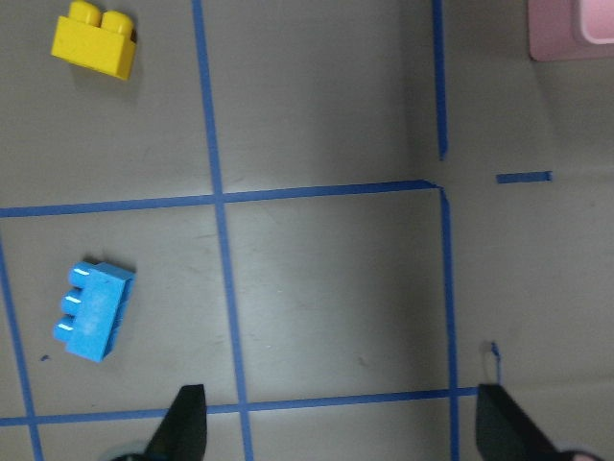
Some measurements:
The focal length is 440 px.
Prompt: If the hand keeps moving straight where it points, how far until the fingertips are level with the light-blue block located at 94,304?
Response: ~28.8 centimeters

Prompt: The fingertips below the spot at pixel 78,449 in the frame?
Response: No

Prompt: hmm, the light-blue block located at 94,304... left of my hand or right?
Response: Left

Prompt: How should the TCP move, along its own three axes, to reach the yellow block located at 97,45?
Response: Left: 21.3 centimeters / up: 20.5 centimeters / forward: 28.1 centimeters

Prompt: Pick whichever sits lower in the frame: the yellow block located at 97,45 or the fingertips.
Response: The fingertips

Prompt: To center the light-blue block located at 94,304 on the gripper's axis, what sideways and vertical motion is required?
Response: Left: 23.2 centimeters / down: 4.7 centimeters

